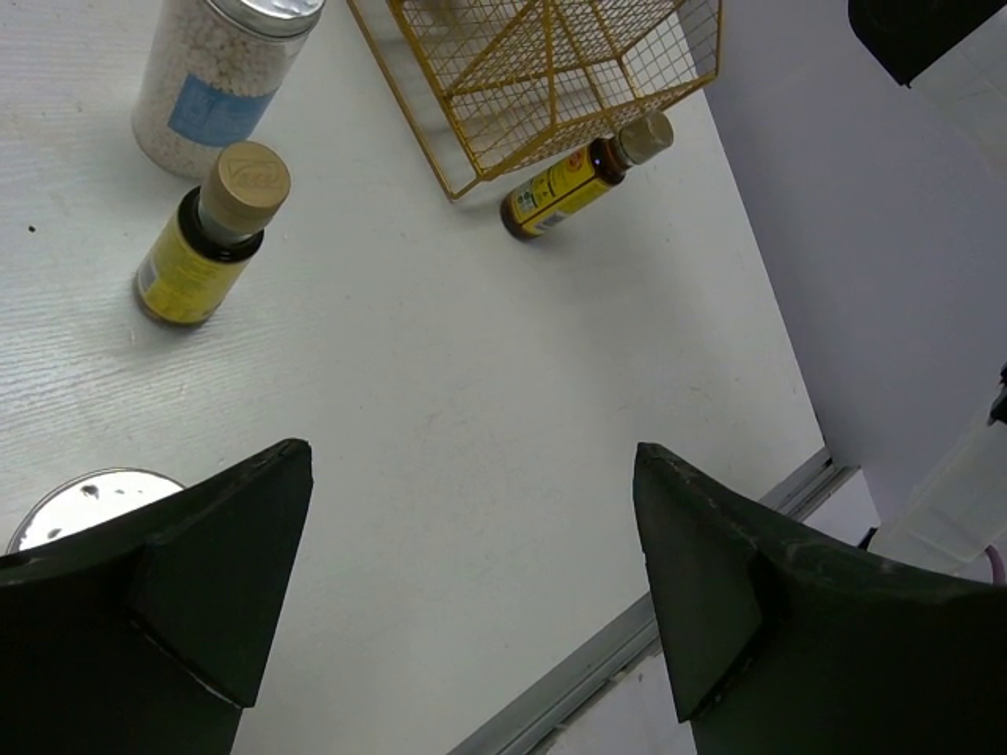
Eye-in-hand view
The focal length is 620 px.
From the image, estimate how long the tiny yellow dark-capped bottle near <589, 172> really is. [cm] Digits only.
15.2
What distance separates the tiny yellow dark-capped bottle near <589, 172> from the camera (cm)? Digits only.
44.3
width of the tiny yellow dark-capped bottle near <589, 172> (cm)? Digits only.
3.6
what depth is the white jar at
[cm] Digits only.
27.2
